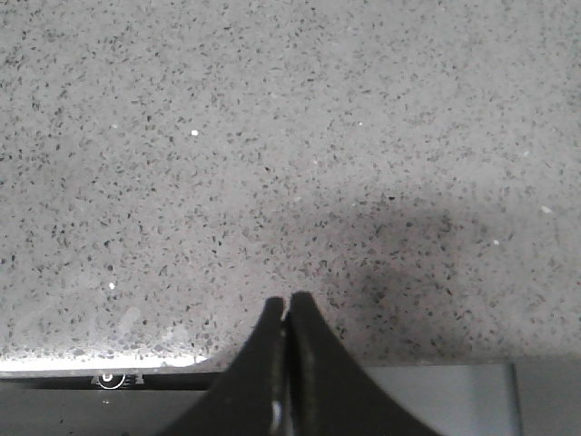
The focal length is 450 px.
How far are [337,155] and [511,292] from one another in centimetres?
10.1

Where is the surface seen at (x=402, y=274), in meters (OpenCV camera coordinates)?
(0.053, 0.031, 0.205)

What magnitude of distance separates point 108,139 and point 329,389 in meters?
0.18

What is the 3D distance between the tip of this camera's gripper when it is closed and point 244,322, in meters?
0.09

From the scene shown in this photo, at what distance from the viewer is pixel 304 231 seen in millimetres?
208

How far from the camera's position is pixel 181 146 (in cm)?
21.4

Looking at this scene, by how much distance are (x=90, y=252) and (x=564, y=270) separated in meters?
0.22

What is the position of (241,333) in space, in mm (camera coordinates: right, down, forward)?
(-20, 55, 196)

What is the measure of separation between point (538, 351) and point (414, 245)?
0.231 feet

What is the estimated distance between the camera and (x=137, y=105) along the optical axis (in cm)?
21.7

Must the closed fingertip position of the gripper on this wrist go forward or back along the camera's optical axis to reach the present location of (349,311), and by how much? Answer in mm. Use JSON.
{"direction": "forward", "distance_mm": 84}

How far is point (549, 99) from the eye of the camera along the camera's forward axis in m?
0.23

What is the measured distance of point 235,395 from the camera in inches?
2.79

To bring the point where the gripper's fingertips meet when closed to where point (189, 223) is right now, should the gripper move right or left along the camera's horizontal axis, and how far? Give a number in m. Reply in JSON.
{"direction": "left", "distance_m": 0.048}

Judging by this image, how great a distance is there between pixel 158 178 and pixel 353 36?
0.12 metres

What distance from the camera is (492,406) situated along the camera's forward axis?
19.7cm

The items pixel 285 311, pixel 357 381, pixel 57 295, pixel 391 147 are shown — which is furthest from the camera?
pixel 391 147

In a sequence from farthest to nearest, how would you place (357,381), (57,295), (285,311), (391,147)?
(391,147) > (57,295) > (285,311) > (357,381)

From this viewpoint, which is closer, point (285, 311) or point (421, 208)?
point (285, 311)

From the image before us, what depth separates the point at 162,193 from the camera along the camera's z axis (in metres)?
0.21

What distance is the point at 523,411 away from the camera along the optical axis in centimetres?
19.7

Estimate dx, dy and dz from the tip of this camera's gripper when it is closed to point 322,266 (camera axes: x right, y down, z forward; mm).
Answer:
(13, -5, 88)

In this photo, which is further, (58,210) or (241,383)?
(58,210)

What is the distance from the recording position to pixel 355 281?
8.01 inches

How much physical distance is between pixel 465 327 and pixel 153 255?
5.63 inches

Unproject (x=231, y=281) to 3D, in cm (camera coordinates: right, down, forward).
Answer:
(-2.5, 3.3, 20.1)
